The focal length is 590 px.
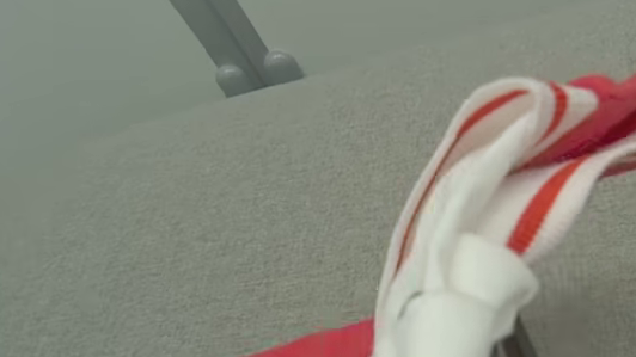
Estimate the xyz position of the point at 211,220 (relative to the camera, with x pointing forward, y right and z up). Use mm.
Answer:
(341, -57, -24)

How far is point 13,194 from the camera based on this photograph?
1.575 ft

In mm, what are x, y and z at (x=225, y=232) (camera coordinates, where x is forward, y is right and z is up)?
(327, -47, -29)

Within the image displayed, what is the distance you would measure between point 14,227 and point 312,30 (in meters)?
0.408

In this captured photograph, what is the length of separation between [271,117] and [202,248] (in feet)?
0.389

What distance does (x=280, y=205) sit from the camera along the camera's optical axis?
323 mm

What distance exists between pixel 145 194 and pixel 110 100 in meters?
0.508

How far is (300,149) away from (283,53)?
42.4 cm

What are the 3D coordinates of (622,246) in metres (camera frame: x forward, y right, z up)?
(0.213, 0.118, -0.025)

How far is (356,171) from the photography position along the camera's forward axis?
318mm

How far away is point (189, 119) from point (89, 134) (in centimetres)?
50.5

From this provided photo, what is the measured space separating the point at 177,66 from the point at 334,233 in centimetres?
56.7

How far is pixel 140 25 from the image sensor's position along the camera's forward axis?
773 mm

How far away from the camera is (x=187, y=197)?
0.369m

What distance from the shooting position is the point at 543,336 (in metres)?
0.202

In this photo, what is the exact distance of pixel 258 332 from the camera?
265 millimetres

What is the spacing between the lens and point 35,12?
30.87 inches

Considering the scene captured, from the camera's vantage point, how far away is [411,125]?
0.328m
